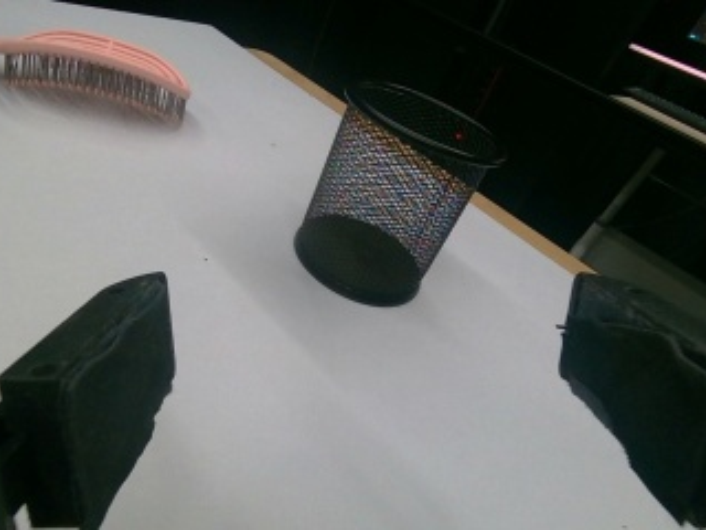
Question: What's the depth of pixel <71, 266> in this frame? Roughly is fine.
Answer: roughly 8 inches

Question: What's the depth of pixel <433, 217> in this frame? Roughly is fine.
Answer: roughly 10 inches

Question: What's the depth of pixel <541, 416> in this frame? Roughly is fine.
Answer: roughly 10 inches

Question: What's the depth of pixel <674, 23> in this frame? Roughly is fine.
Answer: roughly 53 inches

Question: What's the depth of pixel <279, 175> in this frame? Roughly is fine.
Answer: roughly 14 inches

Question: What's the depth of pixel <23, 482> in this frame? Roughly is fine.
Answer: roughly 2 inches

